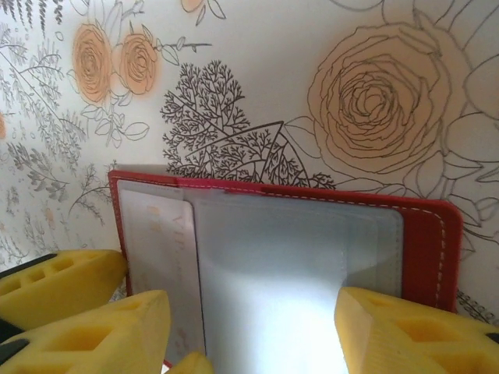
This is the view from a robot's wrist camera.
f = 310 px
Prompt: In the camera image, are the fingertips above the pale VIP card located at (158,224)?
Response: No

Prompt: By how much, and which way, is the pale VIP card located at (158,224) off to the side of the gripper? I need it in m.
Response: Left: 0.045 m

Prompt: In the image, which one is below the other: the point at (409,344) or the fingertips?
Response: The point at (409,344)

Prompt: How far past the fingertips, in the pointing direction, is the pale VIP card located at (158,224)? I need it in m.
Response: 0.053 m

